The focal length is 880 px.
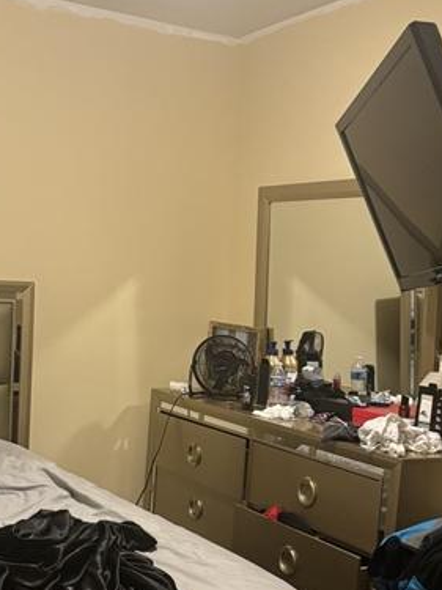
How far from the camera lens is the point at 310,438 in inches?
114

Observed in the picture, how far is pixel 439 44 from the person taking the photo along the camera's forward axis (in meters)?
2.25

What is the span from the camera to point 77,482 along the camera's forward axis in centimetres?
274

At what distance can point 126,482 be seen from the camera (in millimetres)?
4007

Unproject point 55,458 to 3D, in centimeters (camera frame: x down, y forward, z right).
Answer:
(73, 384, -73)

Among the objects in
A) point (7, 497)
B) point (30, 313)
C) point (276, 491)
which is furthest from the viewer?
point (30, 313)

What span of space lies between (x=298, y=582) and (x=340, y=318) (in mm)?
1133

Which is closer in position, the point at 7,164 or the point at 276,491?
the point at 276,491

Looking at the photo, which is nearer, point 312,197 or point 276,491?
point 276,491

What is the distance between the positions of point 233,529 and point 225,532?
0.08 metres

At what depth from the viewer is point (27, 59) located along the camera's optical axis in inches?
147

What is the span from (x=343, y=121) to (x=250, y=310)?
4.67 feet

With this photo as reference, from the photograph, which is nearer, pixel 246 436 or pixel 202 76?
pixel 246 436

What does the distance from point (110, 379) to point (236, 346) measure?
2.24ft

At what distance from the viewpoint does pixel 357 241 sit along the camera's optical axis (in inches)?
138

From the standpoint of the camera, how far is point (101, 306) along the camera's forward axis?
3.96 metres

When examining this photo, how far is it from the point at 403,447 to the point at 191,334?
1.66 meters

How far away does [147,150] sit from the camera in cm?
406

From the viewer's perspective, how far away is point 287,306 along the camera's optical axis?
3.89 m

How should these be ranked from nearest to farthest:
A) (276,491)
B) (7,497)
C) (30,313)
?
1. (7,497)
2. (276,491)
3. (30,313)

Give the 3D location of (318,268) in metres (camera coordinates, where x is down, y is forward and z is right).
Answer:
(-0.11, 3.72, 0.40)

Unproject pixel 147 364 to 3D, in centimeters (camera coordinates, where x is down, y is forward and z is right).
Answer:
(32, 407, -34)

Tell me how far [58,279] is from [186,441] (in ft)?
2.99
